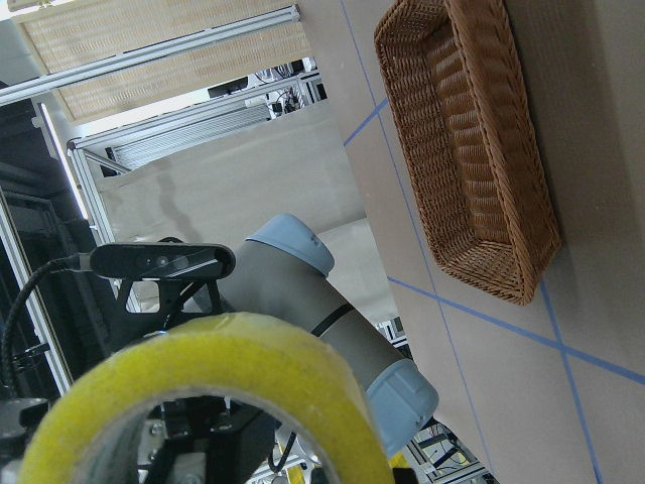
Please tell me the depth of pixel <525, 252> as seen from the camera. 453 mm.
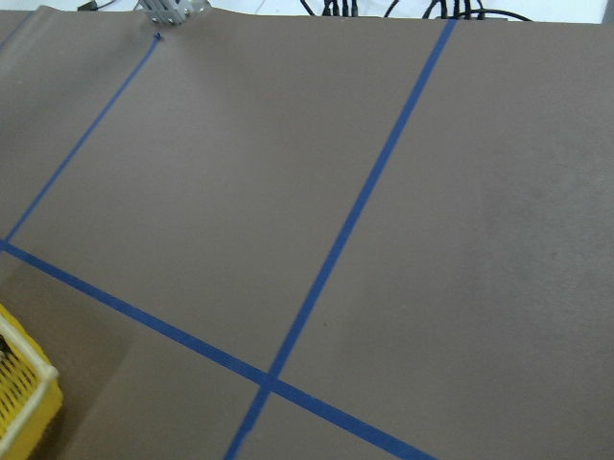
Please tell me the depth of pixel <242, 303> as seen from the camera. 384 mm.
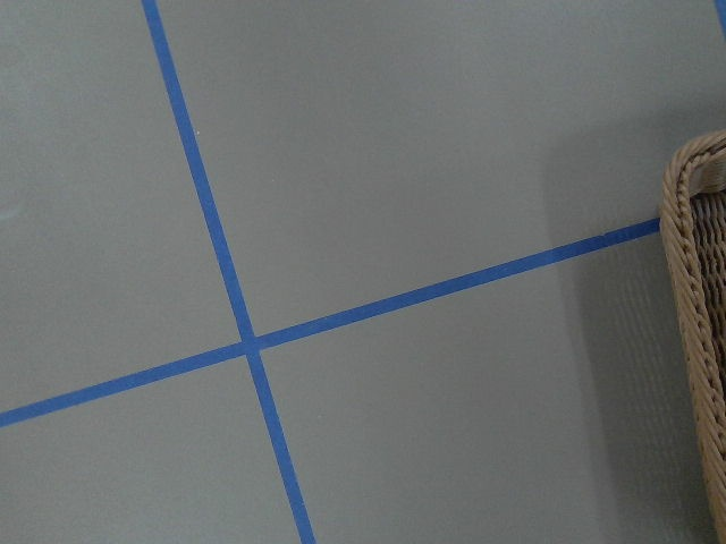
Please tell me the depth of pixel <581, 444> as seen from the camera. 390 mm.
